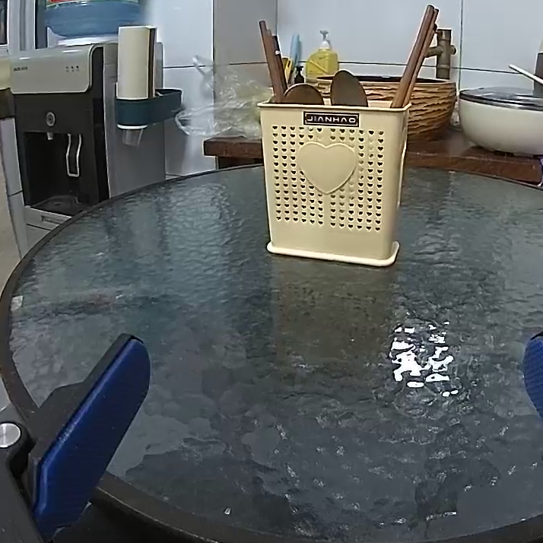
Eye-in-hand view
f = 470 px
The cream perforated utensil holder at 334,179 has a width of 13.5 centimetres.
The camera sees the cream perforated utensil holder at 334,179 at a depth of 45.1 centimetres.
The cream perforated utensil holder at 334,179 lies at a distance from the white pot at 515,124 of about 62.1 centimetres.
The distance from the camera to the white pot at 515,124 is 92.3 centimetres.
